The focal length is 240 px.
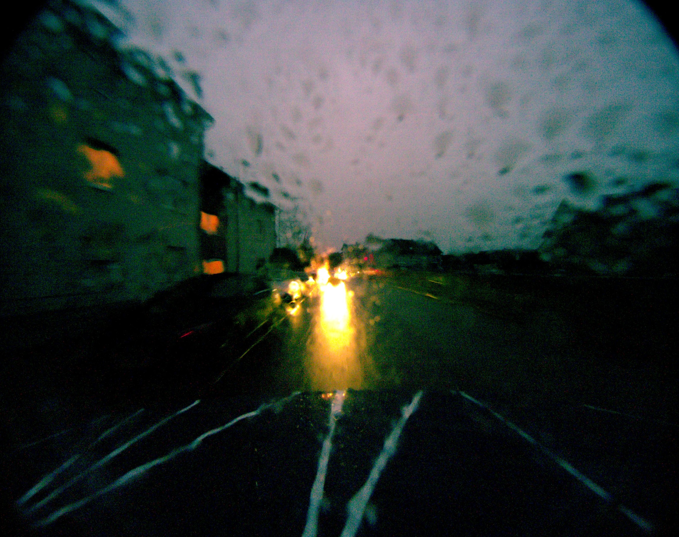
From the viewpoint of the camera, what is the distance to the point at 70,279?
6.09 metres

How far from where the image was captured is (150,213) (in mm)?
8259

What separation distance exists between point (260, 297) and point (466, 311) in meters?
7.14

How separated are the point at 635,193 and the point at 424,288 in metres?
38.6

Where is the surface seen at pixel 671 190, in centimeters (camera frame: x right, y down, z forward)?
(4165, -1013, 3008)

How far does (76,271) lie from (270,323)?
5.14 m

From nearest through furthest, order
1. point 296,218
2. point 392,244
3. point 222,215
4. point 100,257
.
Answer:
point 100,257 < point 222,215 < point 296,218 < point 392,244

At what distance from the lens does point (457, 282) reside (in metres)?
11.4

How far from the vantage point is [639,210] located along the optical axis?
28.0 meters

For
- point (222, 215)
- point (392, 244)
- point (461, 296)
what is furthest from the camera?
point (392, 244)

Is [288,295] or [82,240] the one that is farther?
[288,295]

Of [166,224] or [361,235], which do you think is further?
[361,235]

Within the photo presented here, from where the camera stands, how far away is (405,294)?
48.1ft

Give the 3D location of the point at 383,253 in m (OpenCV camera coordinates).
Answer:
(12.83, -5.47, 72.46)

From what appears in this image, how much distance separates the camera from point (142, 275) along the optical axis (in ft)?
26.1

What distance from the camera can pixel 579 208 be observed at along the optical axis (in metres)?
31.0

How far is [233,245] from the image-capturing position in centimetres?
1542

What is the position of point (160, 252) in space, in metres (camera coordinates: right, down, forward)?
(-6.69, -0.70, 8.85)

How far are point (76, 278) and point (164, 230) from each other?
3.10 metres

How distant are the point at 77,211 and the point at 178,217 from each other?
3.27 metres

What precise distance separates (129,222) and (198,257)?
10.2 feet

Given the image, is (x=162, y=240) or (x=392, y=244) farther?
(x=392, y=244)

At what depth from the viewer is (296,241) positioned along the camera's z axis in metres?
16.8
